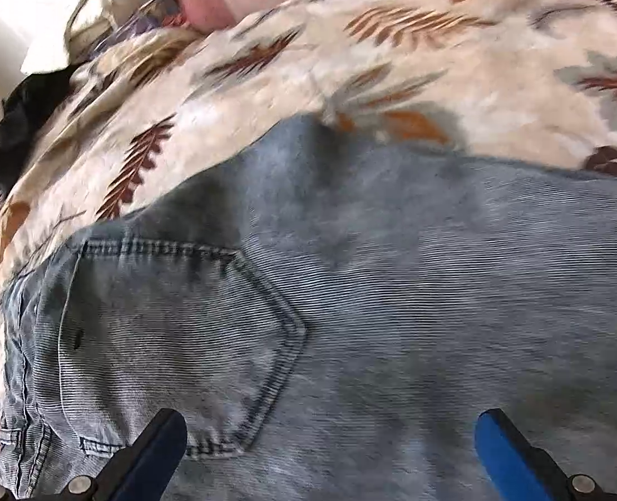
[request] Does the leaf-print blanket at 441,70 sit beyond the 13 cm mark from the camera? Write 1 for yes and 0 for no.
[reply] 1
